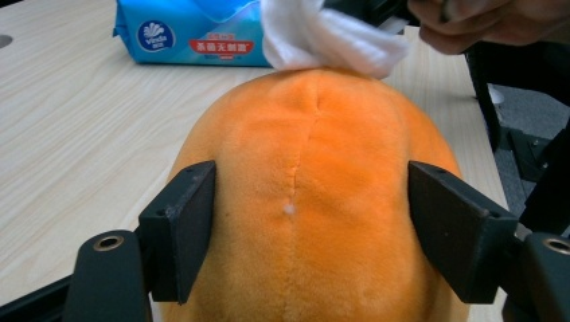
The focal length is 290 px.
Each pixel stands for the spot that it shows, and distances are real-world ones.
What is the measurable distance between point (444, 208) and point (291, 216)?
0.040m

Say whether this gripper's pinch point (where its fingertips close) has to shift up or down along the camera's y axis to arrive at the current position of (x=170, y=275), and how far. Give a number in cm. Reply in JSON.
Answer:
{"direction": "down", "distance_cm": 1.9}

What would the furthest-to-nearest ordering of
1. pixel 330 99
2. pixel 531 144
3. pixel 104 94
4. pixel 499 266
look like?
pixel 531 144 > pixel 104 94 > pixel 330 99 > pixel 499 266

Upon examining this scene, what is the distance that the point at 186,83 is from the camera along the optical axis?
0.278 meters

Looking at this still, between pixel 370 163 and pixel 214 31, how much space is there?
0.793 feet

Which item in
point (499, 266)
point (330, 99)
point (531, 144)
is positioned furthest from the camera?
point (531, 144)

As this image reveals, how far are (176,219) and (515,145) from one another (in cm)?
156.0

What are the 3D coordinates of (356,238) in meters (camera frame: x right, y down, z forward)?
(0.018, 0.019, 0.074)

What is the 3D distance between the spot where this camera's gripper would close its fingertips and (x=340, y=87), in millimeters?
36

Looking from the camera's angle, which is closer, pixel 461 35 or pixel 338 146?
pixel 338 146

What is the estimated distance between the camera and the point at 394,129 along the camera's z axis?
0.289 ft

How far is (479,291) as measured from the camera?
0.221 ft

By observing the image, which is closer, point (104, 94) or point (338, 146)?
point (338, 146)

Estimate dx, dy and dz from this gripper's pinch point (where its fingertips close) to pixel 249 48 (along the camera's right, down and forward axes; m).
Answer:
(-0.044, -0.117, 0.169)

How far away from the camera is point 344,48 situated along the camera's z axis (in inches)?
4.18

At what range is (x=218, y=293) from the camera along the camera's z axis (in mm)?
77

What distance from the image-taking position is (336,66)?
0.374 ft

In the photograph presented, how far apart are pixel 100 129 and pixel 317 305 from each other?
22.8 cm

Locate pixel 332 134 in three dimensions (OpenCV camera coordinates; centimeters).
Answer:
(1.4, -0.8, 8.3)

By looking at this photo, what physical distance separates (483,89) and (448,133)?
0.082 m

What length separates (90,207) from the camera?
17.7 cm

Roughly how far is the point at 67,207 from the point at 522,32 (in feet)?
0.989

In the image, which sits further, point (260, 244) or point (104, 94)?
point (104, 94)

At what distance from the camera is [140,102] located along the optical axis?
0.254 metres

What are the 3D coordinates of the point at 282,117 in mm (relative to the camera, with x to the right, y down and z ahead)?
(-1, -13, 85)

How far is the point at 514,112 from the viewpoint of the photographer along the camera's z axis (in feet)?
4.663

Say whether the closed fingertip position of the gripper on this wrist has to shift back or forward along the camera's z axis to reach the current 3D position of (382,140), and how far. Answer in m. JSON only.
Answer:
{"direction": "back", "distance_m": 0.028}
